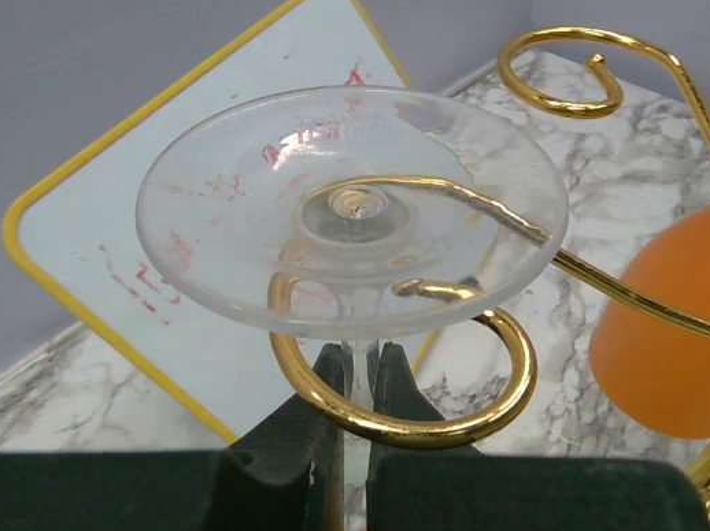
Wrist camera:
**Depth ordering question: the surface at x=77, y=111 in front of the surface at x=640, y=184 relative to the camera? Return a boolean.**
true

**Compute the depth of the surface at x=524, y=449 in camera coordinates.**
0.417 m

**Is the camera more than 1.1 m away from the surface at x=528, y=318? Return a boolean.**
false

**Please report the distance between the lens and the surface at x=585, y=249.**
0.565 m

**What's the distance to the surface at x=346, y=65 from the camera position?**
0.453 m

